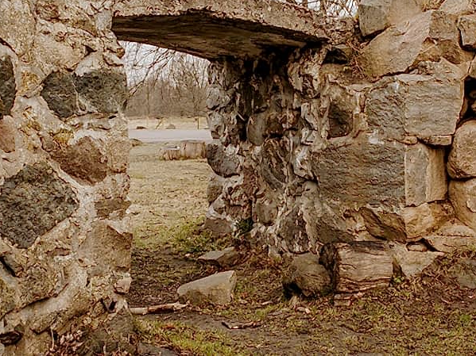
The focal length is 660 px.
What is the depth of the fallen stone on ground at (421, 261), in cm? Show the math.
Opposite edges: (394, 247), (443, 255)
Physical size ≈ 28.0 cm
Size in the image = √((443 - 394)² + (255 - 247)²) = 50 px
Distance = focal length · physical size / size in the image = 660 · 28.0 / 50 = 369.6 cm
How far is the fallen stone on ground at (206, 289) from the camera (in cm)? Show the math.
Opposite edges: (176, 293), (236, 281)
Physical size ≈ 35.8 cm
Size in the image = √((236 - 176)² + (293 - 281)²) = 61 px
Distance = focal length · physical size / size in the image = 660 · 35.8 / 61 = 387.3 cm
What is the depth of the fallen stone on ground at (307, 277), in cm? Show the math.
Opposite edges: (282, 280), (332, 280)
Physical size ≈ 27.6 cm
Size in the image = 332 - 282 = 50 px
Distance = focal length · physical size / size in the image = 660 · 27.6 / 50 = 364.3 cm
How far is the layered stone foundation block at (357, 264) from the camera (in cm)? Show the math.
Opposite edges: (322, 261), (394, 261)
Physical size ≈ 39.1 cm
Size in the image = 394 - 322 = 72 px
Distance = focal length · physical size / size in the image = 660 · 39.1 / 72 = 358.4 cm
